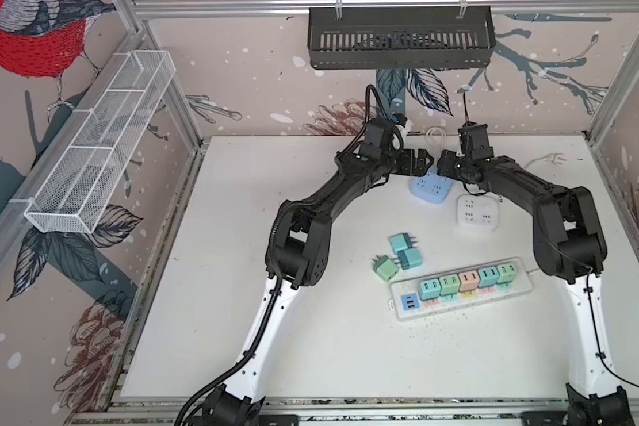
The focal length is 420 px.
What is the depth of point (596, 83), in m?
1.132
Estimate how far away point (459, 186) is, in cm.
111.3
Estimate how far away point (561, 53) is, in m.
1.073
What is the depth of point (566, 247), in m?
0.648
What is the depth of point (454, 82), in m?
1.144
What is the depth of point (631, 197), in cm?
109.9
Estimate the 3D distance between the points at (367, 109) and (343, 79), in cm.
27.0
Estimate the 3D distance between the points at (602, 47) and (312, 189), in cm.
82.9
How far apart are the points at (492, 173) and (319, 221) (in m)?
0.355
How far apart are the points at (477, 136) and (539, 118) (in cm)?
42.2
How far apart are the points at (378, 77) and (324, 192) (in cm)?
49.3
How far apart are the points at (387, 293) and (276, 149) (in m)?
0.548
